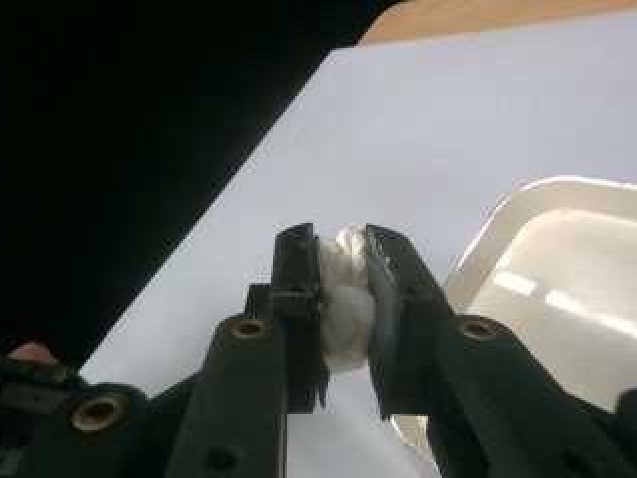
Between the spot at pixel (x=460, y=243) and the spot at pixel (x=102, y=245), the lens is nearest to the spot at pixel (x=460, y=243).
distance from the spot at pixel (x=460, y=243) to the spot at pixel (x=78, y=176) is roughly 0.69 m
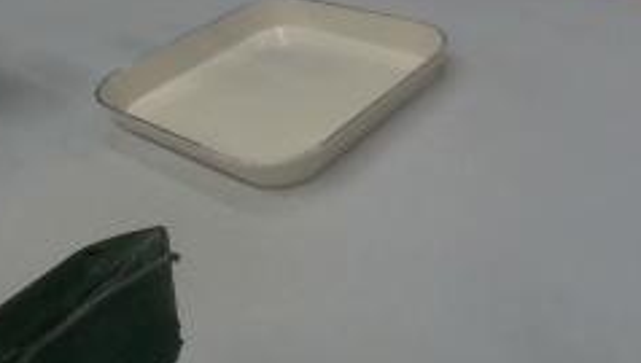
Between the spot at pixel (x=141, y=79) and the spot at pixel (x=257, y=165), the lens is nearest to the spot at pixel (x=257, y=165).
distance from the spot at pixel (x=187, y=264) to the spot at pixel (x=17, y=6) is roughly 0.37 m
